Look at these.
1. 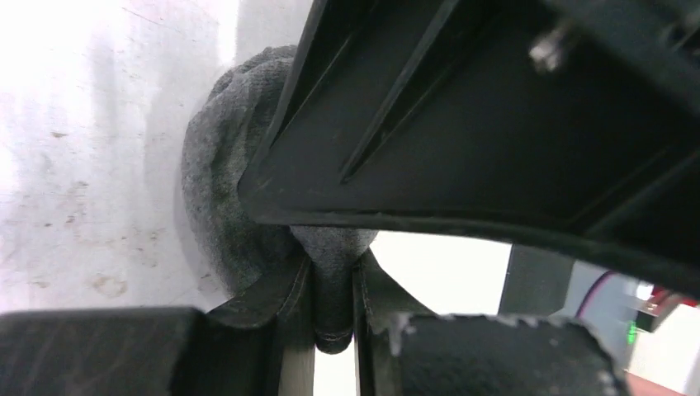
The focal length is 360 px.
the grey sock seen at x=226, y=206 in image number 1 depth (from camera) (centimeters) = 13
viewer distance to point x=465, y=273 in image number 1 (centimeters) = 24
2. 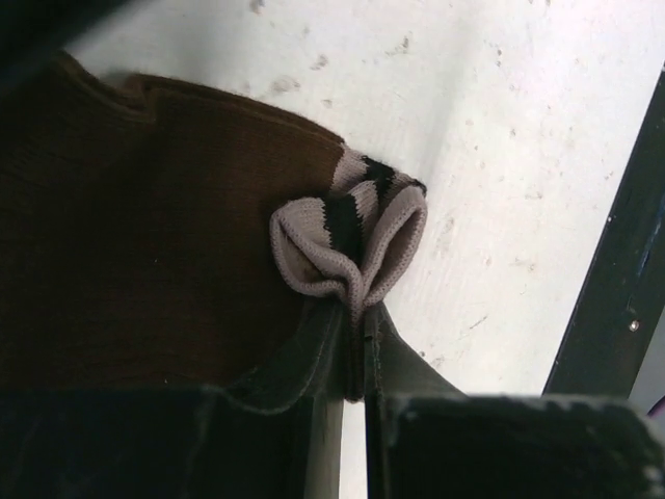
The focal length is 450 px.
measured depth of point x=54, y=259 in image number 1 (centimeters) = 10
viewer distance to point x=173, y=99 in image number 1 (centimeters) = 11
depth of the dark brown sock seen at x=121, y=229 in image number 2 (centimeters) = 12
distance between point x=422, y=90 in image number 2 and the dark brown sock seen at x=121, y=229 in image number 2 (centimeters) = 10
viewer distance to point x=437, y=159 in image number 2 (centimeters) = 16
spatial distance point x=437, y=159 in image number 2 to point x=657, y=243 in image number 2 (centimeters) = 22
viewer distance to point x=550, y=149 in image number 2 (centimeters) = 20
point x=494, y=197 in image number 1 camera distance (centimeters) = 6
